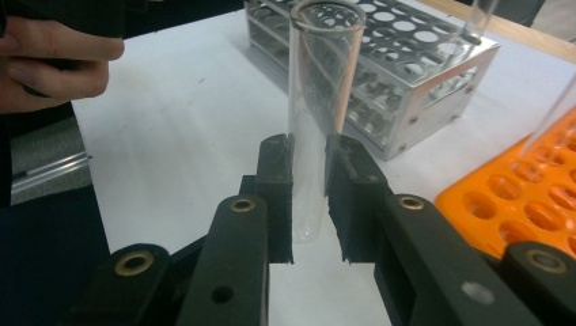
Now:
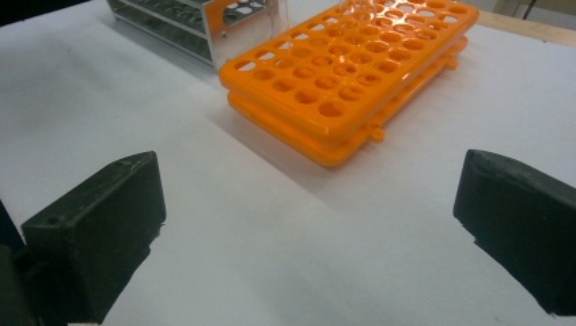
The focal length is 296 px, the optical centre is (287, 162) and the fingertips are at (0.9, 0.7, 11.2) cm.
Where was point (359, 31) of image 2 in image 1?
out of view
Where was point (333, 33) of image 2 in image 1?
out of view
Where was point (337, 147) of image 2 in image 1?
out of view
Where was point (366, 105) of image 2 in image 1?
out of view
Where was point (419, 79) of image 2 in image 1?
out of view
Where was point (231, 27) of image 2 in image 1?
[425, 108]
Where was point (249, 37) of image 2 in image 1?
[435, 118]
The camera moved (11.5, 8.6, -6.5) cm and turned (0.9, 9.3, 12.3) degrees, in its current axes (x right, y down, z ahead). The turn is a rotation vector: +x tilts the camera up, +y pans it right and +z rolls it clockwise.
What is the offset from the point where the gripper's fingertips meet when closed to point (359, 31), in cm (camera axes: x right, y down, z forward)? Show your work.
Match in image 1: out of view, so can't triangulate
Depth by eye ≈ 27.5 cm
Right of the camera = (x - centre x) · depth / focal length = (359 - 287) · 27.5 / 296 = 6.7 cm
Down from the camera = (y - centre y) · depth / focal length = (31 - 162) · 27.5 / 296 = -12.2 cm
Offset = (right, down, depth) - fingertips = (6.7, -12.2, 27.5) - (0.9, 0.7, 11.2) = (5.8, -12.9, 16.3) cm
Between the fingers? no
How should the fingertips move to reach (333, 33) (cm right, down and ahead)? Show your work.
Match in image 1: out of view, so can't triangulate
Depth by eye ≈ 27.9 cm
Right of the camera ≈ 4.4 cm
Down from the camera ≈ -12.3 cm
Offset = (right, down, depth) - fingertips = (4.4, -12.3, 27.9) - (0.9, 0.7, 11.2) = (3.5, -13.0, 16.7) cm
Between the fingers? no
